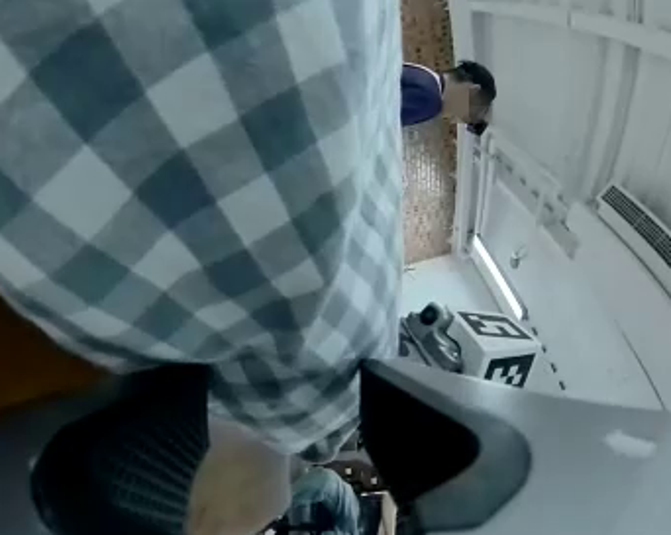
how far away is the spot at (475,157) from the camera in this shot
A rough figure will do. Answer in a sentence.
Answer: The distance between the lens and the spot at (475,157) is 3.6 m.
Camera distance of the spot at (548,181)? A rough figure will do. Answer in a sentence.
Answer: The camera sees the spot at (548,181) at a depth of 2.5 m.
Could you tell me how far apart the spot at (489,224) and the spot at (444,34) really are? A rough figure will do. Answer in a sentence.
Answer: The spot at (489,224) and the spot at (444,34) are 2.6 m apart.
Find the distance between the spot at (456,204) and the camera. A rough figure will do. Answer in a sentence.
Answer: From where the picture was taken, the spot at (456,204) is about 4.3 m away.
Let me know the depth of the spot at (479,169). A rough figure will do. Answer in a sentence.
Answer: The camera sees the spot at (479,169) at a depth of 3.7 m.
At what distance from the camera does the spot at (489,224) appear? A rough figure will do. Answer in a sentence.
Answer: The camera depth at the spot at (489,224) is 4.1 m.
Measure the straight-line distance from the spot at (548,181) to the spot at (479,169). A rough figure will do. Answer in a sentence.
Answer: The segment joining the spot at (548,181) and the spot at (479,169) has a length of 1.3 m.
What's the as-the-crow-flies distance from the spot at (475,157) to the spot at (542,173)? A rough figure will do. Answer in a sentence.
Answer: The spot at (475,157) and the spot at (542,173) sit about 1.2 m from each other.
